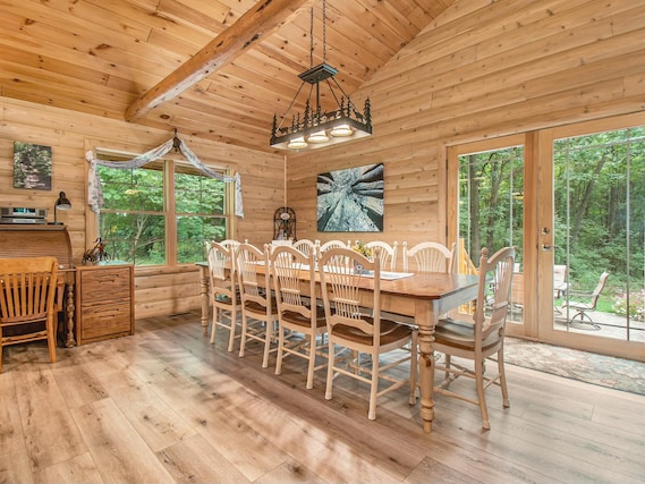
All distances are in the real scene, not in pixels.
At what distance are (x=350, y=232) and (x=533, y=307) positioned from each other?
2526 mm

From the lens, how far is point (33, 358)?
3.20 metres

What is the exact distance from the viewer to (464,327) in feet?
7.71

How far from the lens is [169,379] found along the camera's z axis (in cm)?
273

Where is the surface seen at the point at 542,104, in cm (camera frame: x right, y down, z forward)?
(219, -137, 346)

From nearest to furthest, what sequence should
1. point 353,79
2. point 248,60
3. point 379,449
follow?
point 379,449
point 248,60
point 353,79

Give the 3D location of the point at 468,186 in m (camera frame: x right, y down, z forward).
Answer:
(1.71, -0.65, 4.08)

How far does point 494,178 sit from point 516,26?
155 centimetres

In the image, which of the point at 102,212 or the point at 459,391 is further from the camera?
the point at 102,212

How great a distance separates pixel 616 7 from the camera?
303 cm

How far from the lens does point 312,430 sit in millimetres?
2019

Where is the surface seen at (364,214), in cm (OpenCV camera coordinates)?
(60, -39, 501)

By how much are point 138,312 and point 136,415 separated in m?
2.68

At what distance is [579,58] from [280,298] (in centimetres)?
352

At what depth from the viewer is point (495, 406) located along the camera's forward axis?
7.42ft

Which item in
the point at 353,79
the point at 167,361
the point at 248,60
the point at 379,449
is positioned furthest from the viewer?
the point at 353,79

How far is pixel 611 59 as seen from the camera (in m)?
3.08

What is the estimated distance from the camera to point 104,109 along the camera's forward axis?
13.8 feet

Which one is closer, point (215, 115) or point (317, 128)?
point (317, 128)

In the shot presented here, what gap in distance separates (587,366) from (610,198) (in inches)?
59.7

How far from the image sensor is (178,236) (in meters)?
5.04

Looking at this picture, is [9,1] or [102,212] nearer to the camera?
[9,1]

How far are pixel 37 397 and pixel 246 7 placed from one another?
3.72 m
